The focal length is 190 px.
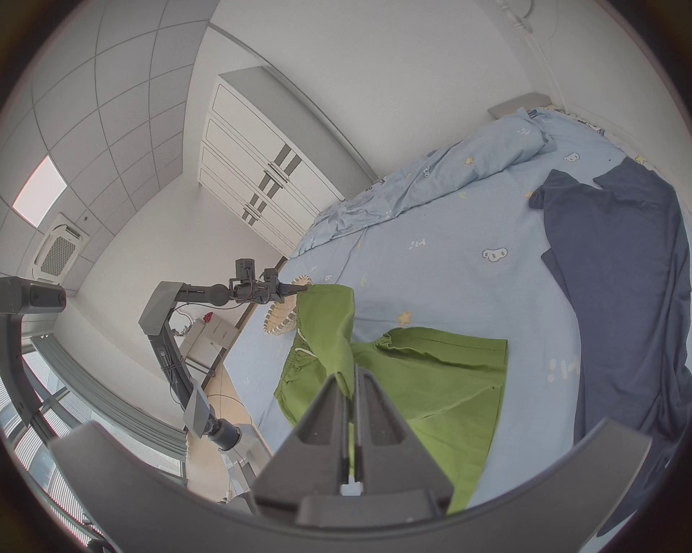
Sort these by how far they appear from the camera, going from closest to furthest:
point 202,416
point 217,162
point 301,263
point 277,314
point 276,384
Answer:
point 202,416 < point 276,384 < point 277,314 < point 301,263 < point 217,162

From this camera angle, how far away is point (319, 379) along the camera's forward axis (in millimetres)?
397

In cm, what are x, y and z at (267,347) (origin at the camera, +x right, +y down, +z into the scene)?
(-34.3, 31.1, 75.8)

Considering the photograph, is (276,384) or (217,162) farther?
(217,162)

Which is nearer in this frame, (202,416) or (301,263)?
(202,416)

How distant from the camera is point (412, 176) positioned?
69.5cm

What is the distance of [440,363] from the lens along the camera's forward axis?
25.7 cm

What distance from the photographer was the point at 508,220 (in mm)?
333

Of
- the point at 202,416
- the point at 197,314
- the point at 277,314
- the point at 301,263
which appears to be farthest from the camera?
the point at 197,314

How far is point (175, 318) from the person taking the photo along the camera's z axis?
96.77 inches

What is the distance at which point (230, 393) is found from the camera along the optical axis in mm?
1987

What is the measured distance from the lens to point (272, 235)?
2.337 m

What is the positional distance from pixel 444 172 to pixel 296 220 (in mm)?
1624

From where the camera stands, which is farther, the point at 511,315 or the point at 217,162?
the point at 217,162

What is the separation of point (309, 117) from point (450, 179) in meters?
1.490

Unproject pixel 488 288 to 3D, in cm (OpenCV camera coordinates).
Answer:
(26.4, 2.1, 29.2)

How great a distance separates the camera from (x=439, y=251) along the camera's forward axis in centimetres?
44.1

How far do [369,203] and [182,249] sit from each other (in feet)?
11.154

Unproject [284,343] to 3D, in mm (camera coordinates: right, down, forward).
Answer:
(-232, 255, 675)

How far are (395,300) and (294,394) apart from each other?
34.3cm

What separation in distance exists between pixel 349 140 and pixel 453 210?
1484 millimetres

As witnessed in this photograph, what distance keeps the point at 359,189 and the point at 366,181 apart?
179 mm

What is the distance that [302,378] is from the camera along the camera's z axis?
0.439m
